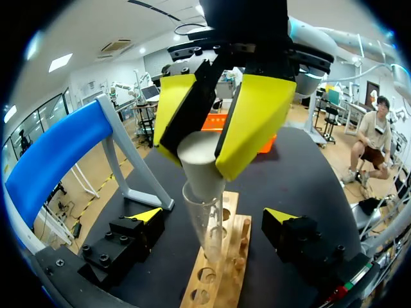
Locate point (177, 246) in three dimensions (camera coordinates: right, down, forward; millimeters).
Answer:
(-67, 166, 221)

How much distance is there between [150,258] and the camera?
0.640ft

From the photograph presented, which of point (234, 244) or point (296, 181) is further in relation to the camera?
point (296, 181)

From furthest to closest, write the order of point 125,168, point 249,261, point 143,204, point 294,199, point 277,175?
point 125,168 > point 277,175 > point 143,204 > point 294,199 > point 249,261

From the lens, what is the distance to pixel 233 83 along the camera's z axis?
3.497m

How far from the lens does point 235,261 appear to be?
177mm

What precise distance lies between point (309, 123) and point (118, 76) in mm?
5902

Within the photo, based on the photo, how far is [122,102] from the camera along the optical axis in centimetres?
398.5

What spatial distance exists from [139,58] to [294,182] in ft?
22.240

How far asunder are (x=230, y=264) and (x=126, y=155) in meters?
0.261

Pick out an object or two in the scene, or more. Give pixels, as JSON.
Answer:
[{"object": "short white cylindrical stopper", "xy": [200, 164]}, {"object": "clear glass test tube", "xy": [203, 209]}]

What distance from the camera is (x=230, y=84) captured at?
329.4cm

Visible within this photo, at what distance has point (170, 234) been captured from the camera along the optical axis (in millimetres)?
243

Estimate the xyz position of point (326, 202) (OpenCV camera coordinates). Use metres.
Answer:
(0.293, 0.108, 0.246)

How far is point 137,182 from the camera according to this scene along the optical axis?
0.376m

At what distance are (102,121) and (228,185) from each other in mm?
312

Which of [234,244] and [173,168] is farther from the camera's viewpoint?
[173,168]

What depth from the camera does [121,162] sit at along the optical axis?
1.904 m
